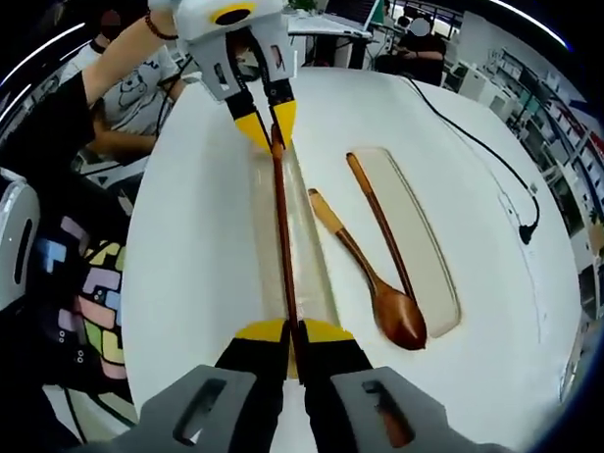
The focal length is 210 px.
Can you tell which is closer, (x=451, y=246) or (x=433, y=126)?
(x=451, y=246)

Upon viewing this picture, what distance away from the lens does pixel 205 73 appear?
0.12 m

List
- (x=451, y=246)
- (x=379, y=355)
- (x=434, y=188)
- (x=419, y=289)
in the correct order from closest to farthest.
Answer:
(x=379, y=355), (x=419, y=289), (x=451, y=246), (x=434, y=188)

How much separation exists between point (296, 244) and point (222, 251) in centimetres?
6.9

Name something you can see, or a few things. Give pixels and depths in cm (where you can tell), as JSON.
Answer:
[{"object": "black cable", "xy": [475, 138]}, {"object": "wooden spoon", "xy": [362, 261], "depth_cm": 17.8}, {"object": "round white table", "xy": [200, 246], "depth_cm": 18.0}, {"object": "long dark-brown chopstick", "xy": [284, 236], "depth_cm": 16.8}, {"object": "slim brown wooden utensil", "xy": [381, 222], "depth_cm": 20.2}]

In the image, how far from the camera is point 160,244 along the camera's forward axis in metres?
0.18

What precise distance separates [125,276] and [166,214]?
0.09 m

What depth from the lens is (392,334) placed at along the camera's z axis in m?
0.14

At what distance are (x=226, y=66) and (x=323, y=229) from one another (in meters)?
0.17

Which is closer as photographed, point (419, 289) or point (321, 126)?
point (419, 289)

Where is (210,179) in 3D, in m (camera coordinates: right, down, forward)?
(-0.106, -0.054, 0.219)

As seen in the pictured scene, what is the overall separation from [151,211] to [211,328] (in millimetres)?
154

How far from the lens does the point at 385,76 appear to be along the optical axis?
0.42m

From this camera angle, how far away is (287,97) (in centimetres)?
15.5

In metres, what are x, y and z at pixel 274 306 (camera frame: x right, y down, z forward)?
(-0.022, 0.065, 0.158)

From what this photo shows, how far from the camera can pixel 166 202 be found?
203 mm

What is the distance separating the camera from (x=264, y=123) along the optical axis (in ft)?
0.90

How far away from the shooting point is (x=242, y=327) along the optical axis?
150mm
